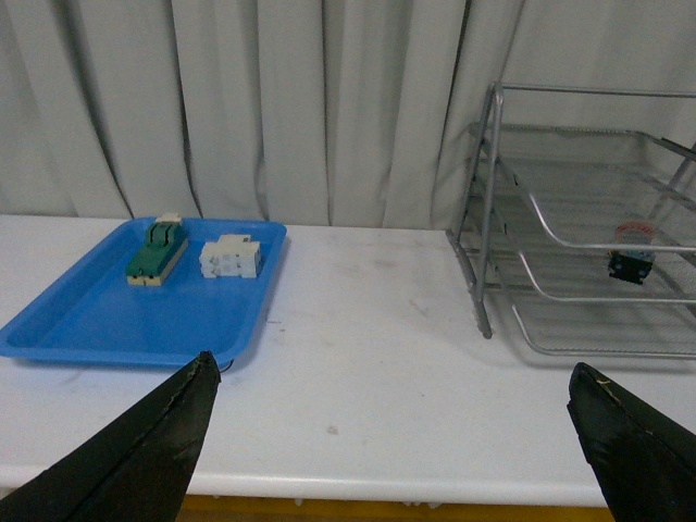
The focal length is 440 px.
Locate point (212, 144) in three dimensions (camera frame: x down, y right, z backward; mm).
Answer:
(-191, -209, -670)

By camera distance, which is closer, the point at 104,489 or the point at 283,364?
the point at 104,489

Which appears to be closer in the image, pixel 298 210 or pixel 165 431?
pixel 165 431

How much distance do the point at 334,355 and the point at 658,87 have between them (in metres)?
0.590

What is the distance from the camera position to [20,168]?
71.3 cm

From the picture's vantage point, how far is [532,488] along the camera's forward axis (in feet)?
1.154

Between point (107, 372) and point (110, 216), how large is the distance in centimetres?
40.4

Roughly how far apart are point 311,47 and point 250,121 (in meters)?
0.138

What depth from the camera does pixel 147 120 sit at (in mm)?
649

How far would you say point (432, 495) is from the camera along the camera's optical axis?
35.1cm

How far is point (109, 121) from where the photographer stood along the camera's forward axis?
2.131ft

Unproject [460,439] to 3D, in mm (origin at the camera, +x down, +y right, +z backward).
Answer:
(156, 102, -391)

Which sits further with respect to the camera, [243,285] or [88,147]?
[88,147]

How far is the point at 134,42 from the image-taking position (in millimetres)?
589

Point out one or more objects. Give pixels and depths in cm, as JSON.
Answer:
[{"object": "blue tray", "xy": [99, 315], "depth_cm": 52.9}]

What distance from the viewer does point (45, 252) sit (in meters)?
0.656

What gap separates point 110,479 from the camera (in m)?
0.063

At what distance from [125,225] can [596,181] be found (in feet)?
2.425
